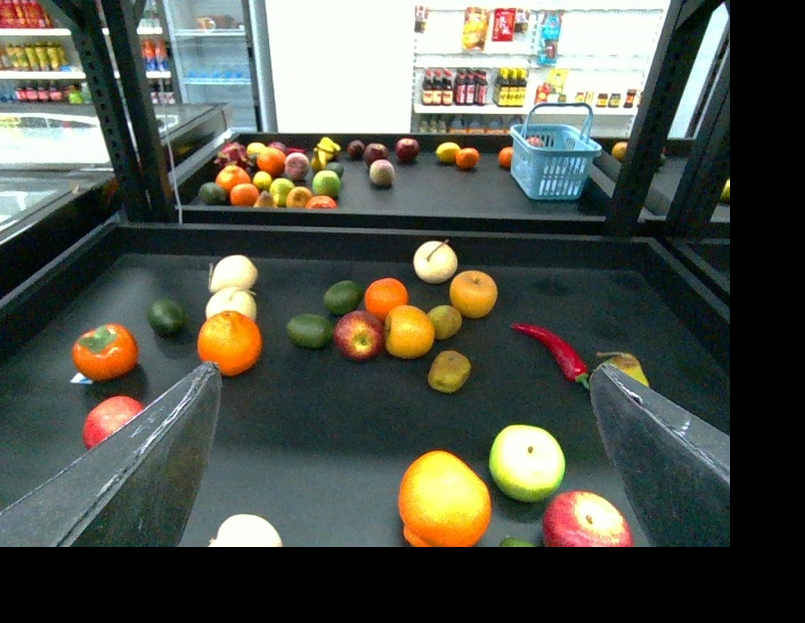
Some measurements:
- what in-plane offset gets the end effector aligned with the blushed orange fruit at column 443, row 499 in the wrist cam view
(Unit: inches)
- right: 2.8 in, then down: 13.9 in
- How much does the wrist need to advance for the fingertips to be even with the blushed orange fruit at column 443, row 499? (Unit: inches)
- 8.2 in
